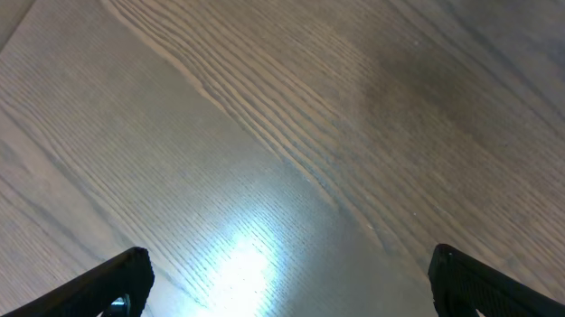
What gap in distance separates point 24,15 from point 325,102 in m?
0.41

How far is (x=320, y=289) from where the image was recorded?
1.032ft

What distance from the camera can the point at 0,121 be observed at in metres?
0.38

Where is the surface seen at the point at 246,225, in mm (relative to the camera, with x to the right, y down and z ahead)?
(-40, 75, 328)

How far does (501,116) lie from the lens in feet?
0.94

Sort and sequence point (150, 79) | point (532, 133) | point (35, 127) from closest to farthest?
point (532, 133)
point (150, 79)
point (35, 127)

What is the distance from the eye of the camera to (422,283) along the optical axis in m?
0.30

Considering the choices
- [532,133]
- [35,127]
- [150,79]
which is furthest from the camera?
[35,127]

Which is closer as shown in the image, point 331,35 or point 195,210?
point 331,35

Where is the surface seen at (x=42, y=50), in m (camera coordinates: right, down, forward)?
(-0.309, -0.139, 0.373)

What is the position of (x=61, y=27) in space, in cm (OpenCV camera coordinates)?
(-28.0, -16.7, 36.9)

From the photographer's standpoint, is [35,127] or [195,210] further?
[35,127]

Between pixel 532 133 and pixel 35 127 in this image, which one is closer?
pixel 532 133

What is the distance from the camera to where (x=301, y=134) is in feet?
1.05

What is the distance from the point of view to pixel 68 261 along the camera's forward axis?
14.30 inches

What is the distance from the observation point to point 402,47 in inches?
11.90

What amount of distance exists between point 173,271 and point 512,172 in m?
0.38

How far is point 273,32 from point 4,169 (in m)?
0.39

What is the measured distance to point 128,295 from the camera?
84 mm

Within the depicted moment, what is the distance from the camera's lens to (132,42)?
353 mm

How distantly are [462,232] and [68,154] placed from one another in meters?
0.46

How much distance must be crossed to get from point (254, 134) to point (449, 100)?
206 millimetres

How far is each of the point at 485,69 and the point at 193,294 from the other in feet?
1.29
